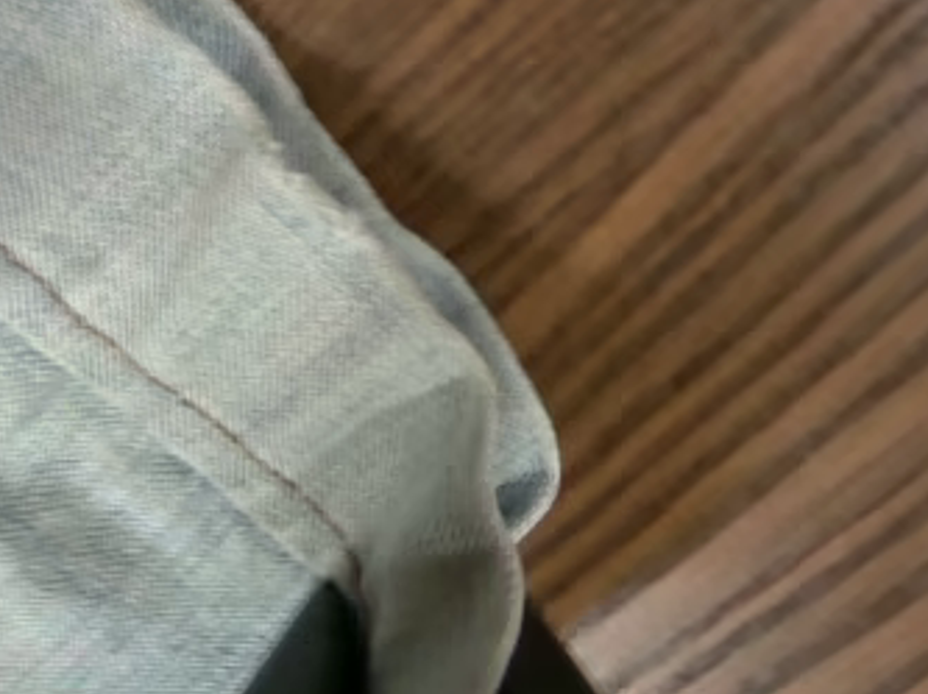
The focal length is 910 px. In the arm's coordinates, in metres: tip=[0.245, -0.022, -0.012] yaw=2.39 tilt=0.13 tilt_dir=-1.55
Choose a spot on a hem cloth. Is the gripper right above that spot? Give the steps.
Hem cloth: at (422, 689)
Where the gripper would land: (433, 626)
Offset right in the picture ≈ 0.001 m
Offset up in the picture ≈ 0.008 m (as if seen from straight overhead; perspective puts the point's pixel below the landing spot)
Picture right, in the arm's axes = (cos(yaw), sin(yaw)) = (cos(2.39), sin(2.39)) = (-0.731, 0.683)
Picture up, in the arm's axes = (-sin(yaw), cos(yaw)) = (-0.683, -0.731)
Move = offset right × picture right + offset up × picture up = 0.001 × (-0.731, 0.683) + 0.008 × (-0.683, -0.731) = (-0.006, -0.005) m
New position = tip + move = (0.245, -0.022) + (-0.006, -0.005) = (0.239, -0.027) m
Length of the move = √((-0.006)² + (-0.005)²) = 0.008 m
Lined up (within 0.02 m)? 0.008 < 0.02, so yes
